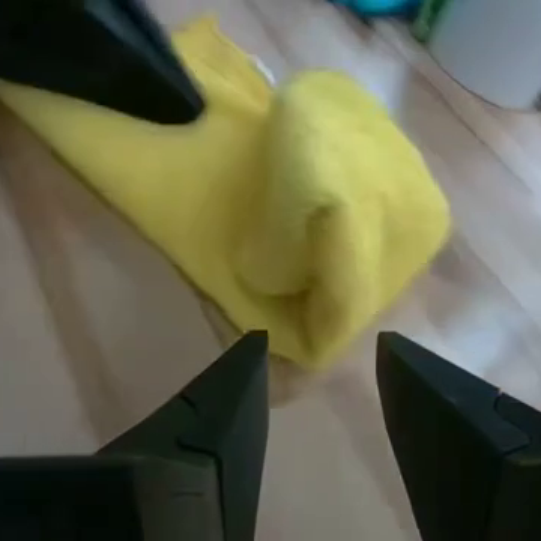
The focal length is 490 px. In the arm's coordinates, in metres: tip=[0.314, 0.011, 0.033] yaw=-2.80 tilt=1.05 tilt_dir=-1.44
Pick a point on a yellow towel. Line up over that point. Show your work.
Yellow towel: at (280, 193)
Spot straight below the gripper: (266, 428)
Offset right in the image ≈ -0.011 m (as if seen from straight overhead; perspective puts the point's pixel right of the landing spot)
Offset up in the image ≈ 0.056 m
Image right, in the arm's axes = (cos(yaw), sin(yaw)) = (cos(-2.80), sin(-2.80)) = (-0.942, -0.335)
Image up, in the arm's axes = (-sin(yaw), cos(yaw)) = (0.335, -0.942)
Move = offset right × image right + offset up × image up = -0.011 × (-0.942, -0.335) + 0.056 × (0.335, -0.942) = (0.029, -0.049) m
Target = tip + move = (0.314, 0.011) + (0.029, -0.049) = (0.343, -0.038) m
Length of the move = √(0.029² + (-0.049)²) = 0.057 m
Lined up to begin with (within 0.02 m)? 0.057 ≥ 0.02, so no
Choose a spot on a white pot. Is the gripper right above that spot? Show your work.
White pot: at (507, 42)
Spot straight below the gripper: (266, 428)
Offset right in the image ≈ 0.150 m
Offset up in the image ≈ 0.267 m
Image right, in the arm's axes = (cos(yaw), sin(yaw)) = (cos(-2.80), sin(-2.80)) = (-0.942, -0.335)
Image up, in the arm's axes = (-sin(yaw), cos(yaw)) = (0.335, -0.942)
Move = offset right × image right + offset up × image up = 0.150 × (-0.942, -0.335) + 0.267 × (0.335, -0.942) = (-0.052, -0.302) m
Target = tip + move = (0.314, 0.011) + (-0.052, -0.302) = (0.262, -0.291) m
Length of the move = √((-0.052)² + (-0.302)²) = 0.306 m
Lined up (within 0.02 m)? 0.306 ≥ 0.02, so no
